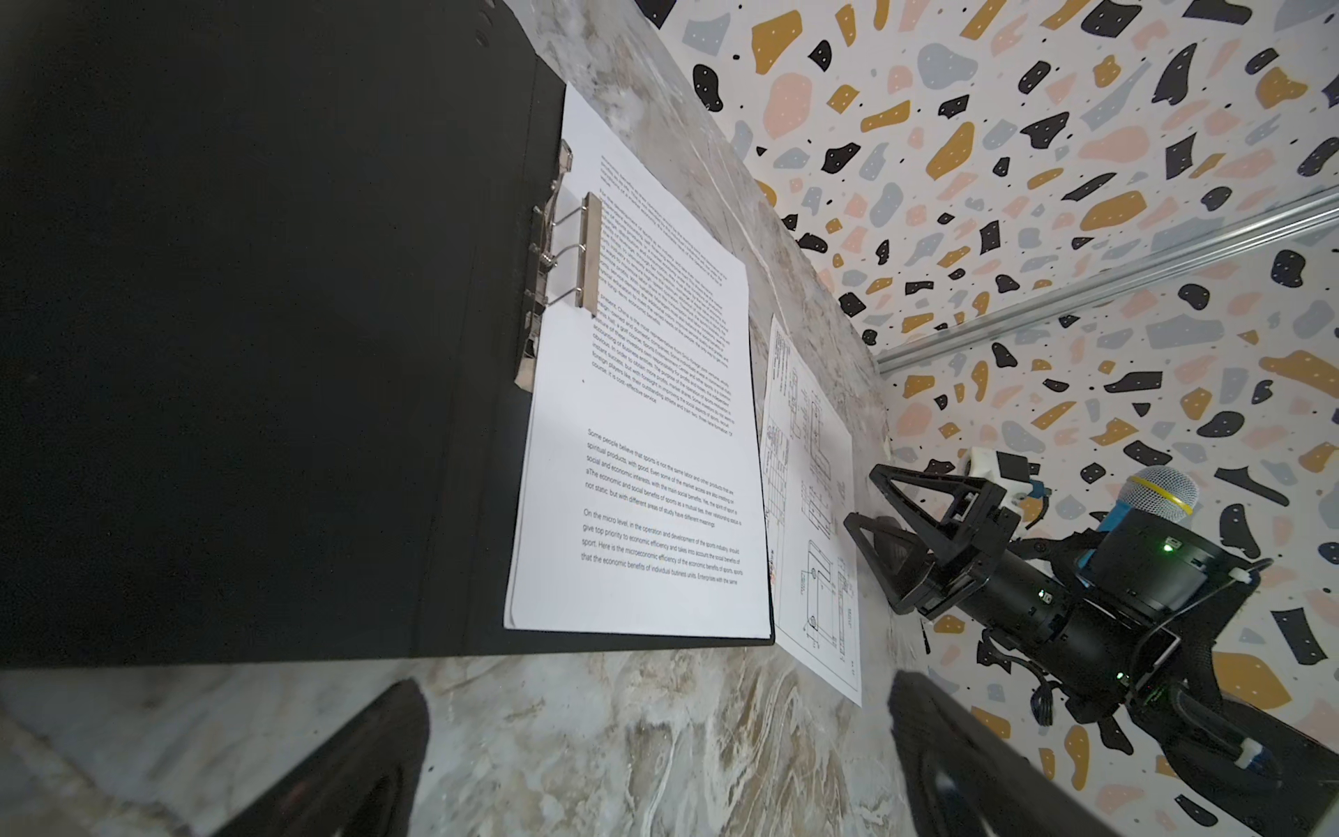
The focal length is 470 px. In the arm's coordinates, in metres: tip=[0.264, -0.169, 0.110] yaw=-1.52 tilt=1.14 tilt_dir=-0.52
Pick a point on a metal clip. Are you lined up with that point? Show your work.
Metal clip: at (558, 260)
Spot straight below the gripper: (426, 692)
Gap right in the image ≈ 0.032 m
Gap up in the image ≈ 0.187 m
Image right, in the arm's axes = (cos(yaw), sin(yaw)) = (cos(-1.52), sin(-1.52)) = (0.051, -0.999)
Image up, in the arm's axes = (-sin(yaw), cos(yaw)) = (0.999, 0.051)
Move = gap right × image right + gap up × image up = 0.032 × (0.051, -0.999) + 0.187 × (0.999, 0.051) = (0.188, -0.022) m
Target = tip + move = (0.264, -0.169) + (0.188, -0.022) = (0.452, -0.191) m
Distance to move = √(0.188² + (-0.022)²) = 0.189 m
Lined up (within 0.02 m)? 0.189 ≥ 0.02, so no
